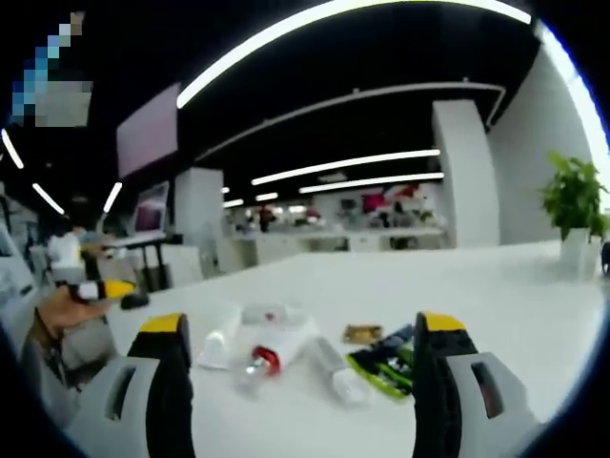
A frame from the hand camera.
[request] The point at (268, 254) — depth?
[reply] 310 cm.
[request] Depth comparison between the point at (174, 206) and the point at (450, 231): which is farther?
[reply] The point at (174, 206).
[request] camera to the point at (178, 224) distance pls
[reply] 378 cm.
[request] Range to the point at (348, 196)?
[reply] 489 cm.
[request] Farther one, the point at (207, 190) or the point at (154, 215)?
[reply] The point at (207, 190).
